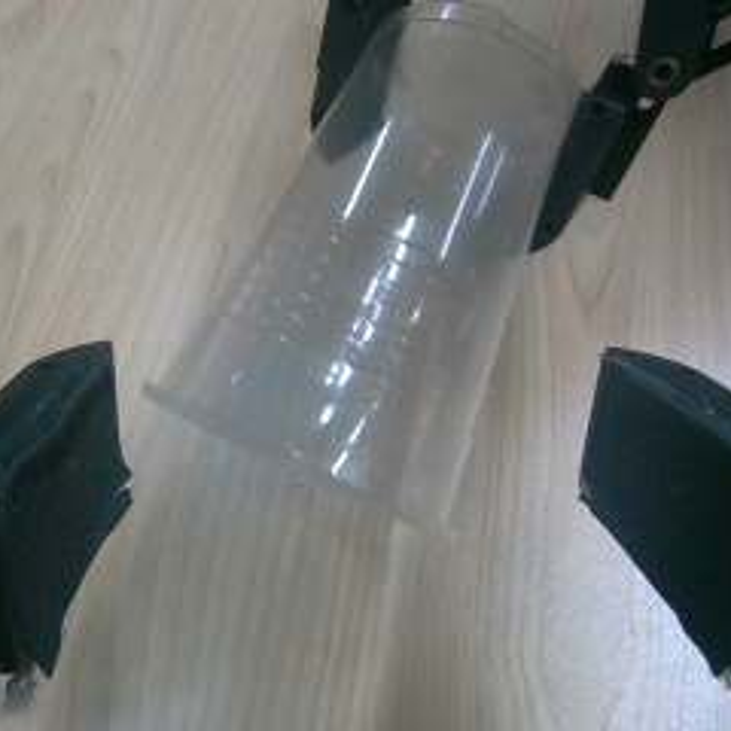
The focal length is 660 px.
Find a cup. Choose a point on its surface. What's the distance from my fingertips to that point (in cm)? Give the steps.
Where the fingertips would meet: pixel (348, 410), depth: about 11.4 cm
Cup: pixel (330, 373), depth: about 11.9 cm
Forward = object depth - fingertip depth = 11.9 - 11.4 = 0.5 cm
Right of the fingertips: about -0.3 cm
Down from the fingertips: about -0.6 cm
Total distance = sqrt(forward^2 + right^2 + down^2) = sqrt(0.5^2 + (-0.3)^2 + (-0.6)^2) = 0.8 cm
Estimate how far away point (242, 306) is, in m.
0.124
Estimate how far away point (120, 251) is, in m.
0.260
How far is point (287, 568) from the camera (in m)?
0.187
